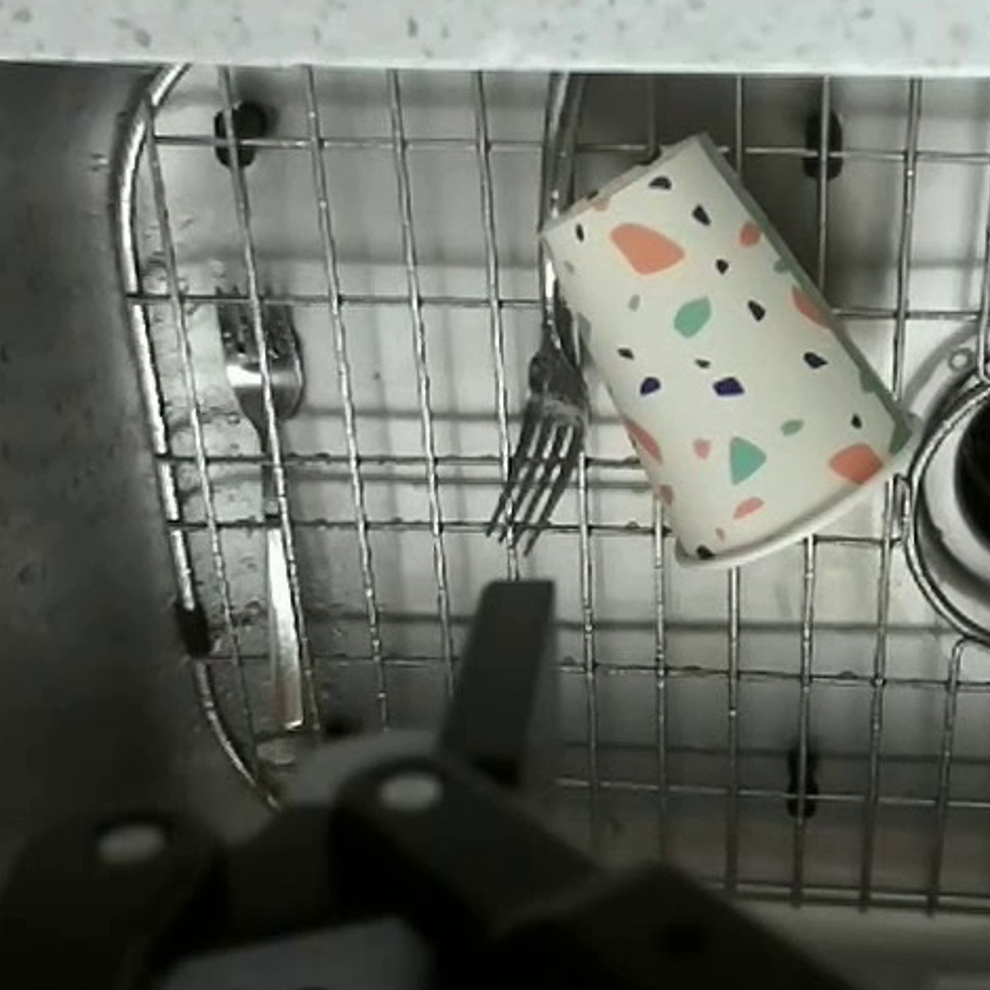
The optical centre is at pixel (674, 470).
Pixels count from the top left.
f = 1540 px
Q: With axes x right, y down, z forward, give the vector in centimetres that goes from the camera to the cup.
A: (1.4, -3.1, 43.6)
